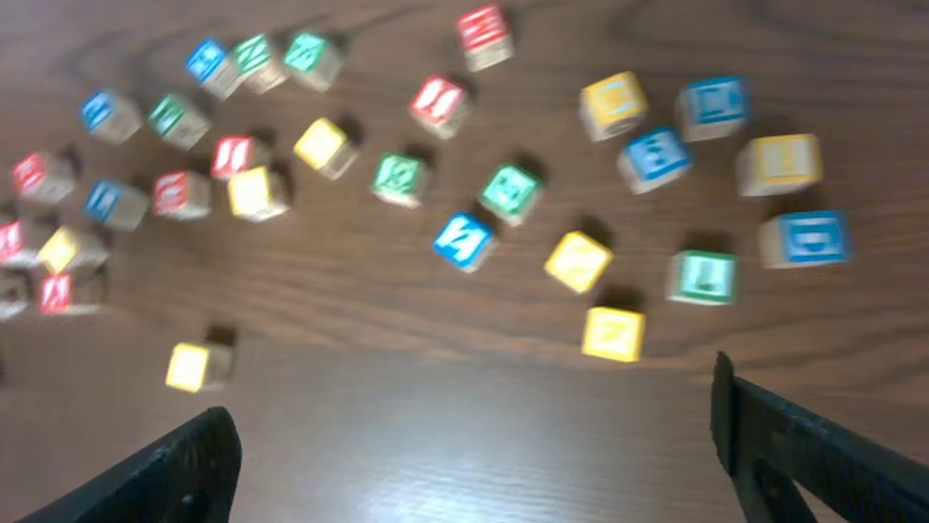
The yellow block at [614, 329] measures 3.4cm across.
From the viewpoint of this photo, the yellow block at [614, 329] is 29.8cm away.
